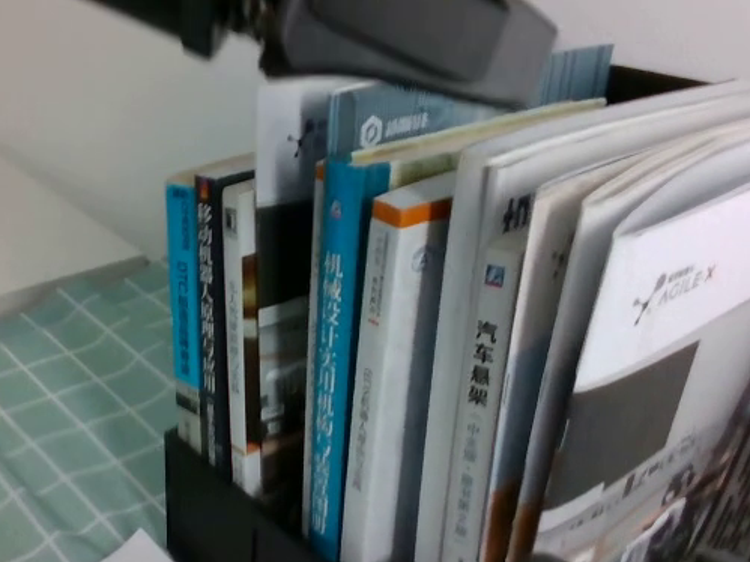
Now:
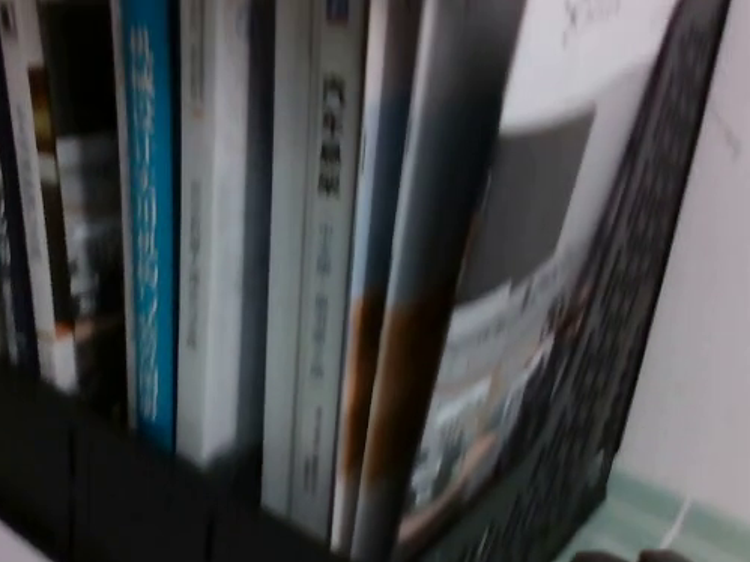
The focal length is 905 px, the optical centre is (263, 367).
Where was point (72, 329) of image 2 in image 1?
[260, 447]
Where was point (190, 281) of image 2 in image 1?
[359, 440]
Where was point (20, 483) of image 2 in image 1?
[212, 557]
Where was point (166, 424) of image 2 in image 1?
[332, 540]
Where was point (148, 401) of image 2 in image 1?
[318, 519]
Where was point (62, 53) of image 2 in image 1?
[269, 244]
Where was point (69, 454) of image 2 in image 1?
[253, 548]
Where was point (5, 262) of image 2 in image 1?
[210, 390]
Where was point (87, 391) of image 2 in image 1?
[270, 497]
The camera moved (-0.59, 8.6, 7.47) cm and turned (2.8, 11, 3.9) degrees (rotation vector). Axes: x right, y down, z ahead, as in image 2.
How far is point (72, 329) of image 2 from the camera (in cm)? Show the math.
Same point in image 1: (260, 447)
Lens distortion: small
With the camera's turn undone = (260, 447) rotated by (-2.8, -11, -3.9) degrees = (91, 500)
Parallax in y = 500 - 329 = 171 px
Pixels from centre = 500 - 367 = 133 px
Depth = (focal length * move down - pixels from centre * move ahead) / parallax = (905 * 8.6 - 133 * 7.47) / 171 = (7783 - 993.51) / 171 = 6789.49 / 171 = 39.7 cm
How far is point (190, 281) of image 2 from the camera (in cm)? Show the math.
Same point in image 1: (359, 440)
Lens distortion: small
With the camera's turn undone = (359, 440) rotated by (-2.8, -11, -3.9) degrees = (191, 484)
Parallax in y = 484 - 281 = 203 px
Pixels from centre = 484 - 367 = 117 px
Depth = (focal length * move down - pixels from centre * move ahead) / parallax = (905 * 8.6 - 117 * 7.47) / 203 = (7783 - 873.99) / 203 = 6909.01 / 203 = 34.0 cm
